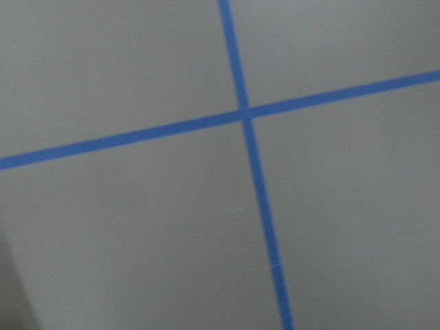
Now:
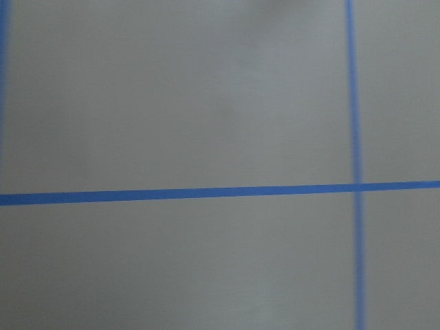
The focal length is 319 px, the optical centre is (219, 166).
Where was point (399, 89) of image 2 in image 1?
out of view
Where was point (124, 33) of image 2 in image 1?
out of view
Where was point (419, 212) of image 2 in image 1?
out of view
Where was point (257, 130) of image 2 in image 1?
out of view
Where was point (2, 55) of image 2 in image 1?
out of view
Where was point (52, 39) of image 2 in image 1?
out of view
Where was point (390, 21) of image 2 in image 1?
out of view
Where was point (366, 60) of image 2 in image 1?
out of view
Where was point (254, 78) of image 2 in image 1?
out of view
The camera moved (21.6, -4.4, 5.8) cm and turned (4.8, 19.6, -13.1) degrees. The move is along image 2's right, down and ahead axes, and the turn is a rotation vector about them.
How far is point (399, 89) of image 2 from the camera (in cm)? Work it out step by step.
Same point in image 1: out of view, so can't triangulate
Depth: about 49.6 cm
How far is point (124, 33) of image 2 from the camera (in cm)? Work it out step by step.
Same point in image 1: out of view, so can't triangulate
Depth: about 32.3 cm
